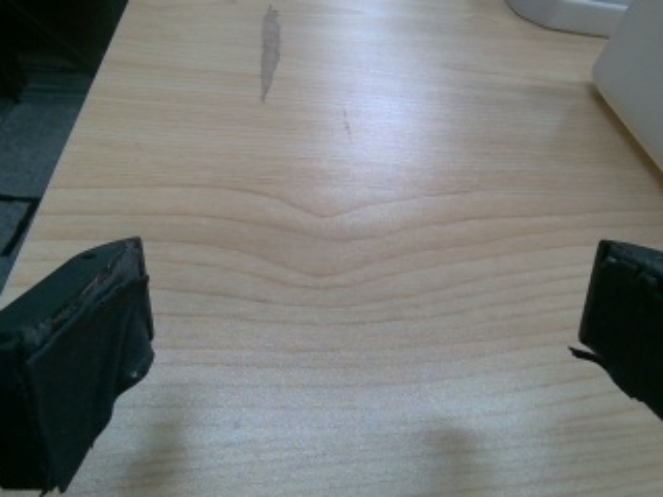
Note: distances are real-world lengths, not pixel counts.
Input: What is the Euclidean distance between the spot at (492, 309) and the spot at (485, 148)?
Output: 0.089 metres.
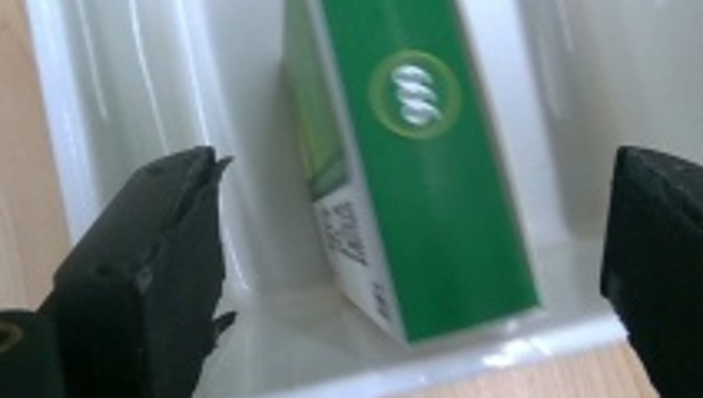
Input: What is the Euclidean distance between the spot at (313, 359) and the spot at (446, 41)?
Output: 0.080 metres.
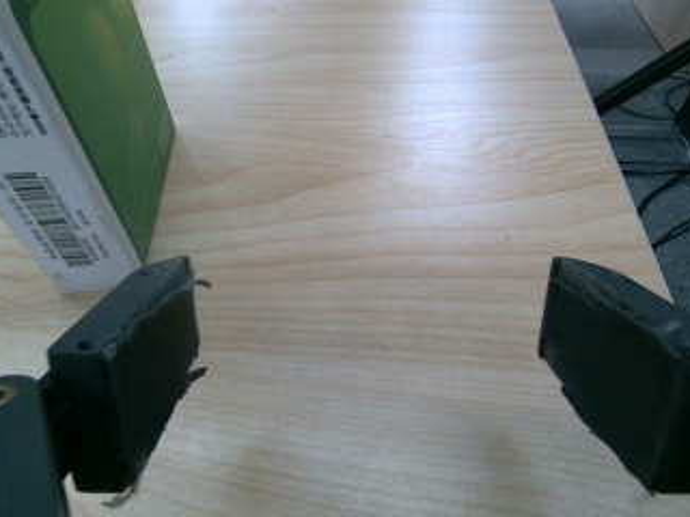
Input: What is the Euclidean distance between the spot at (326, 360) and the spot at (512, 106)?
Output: 0.150 metres.
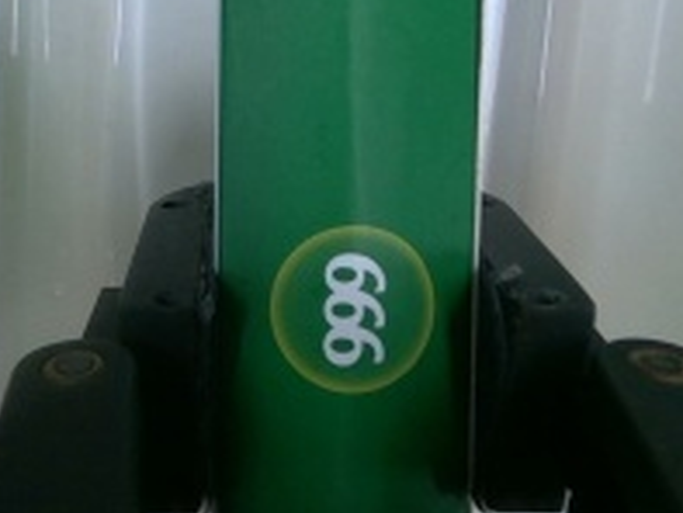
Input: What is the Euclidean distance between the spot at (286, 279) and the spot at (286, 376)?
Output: 0.011 metres.
